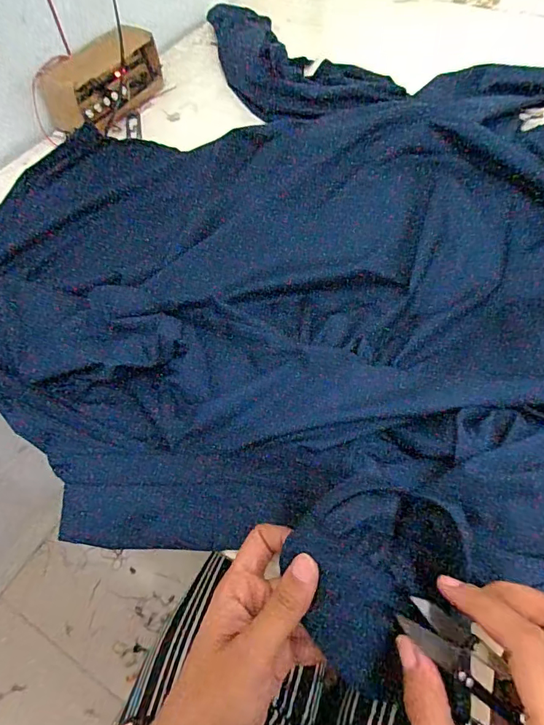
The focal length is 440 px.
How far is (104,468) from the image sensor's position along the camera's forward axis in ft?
1.27

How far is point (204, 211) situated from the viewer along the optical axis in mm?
479

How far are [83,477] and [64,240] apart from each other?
0.875 feet

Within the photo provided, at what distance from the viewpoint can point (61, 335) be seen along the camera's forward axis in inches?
16.21

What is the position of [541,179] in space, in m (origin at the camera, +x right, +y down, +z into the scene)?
(0.270, -0.184, 0.442)

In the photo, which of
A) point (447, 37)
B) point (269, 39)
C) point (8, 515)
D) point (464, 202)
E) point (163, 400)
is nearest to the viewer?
point (163, 400)

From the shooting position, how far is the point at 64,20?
61.7cm

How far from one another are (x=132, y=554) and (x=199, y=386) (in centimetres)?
79.9

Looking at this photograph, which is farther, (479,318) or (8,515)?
(8,515)

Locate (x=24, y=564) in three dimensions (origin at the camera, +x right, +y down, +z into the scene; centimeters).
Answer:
(-57.5, 47.1, 102.4)

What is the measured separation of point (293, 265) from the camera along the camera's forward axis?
46.2cm

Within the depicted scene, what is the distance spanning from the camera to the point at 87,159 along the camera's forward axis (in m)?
0.56

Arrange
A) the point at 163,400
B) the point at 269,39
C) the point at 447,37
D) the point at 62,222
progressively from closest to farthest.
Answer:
the point at 163,400, the point at 62,222, the point at 269,39, the point at 447,37

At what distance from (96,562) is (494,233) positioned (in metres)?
1.04

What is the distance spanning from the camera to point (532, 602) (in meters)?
0.21

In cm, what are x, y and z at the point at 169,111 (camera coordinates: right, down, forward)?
(-15.8, -38.6, 67.6)

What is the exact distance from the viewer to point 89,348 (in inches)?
16.17

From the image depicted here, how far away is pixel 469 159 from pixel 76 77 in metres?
0.56

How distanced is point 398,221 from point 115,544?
0.41 m

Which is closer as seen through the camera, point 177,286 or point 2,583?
point 177,286

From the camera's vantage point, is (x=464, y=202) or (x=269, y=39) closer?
(x=464, y=202)

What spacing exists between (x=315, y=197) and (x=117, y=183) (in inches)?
9.28

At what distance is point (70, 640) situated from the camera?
95.3 centimetres
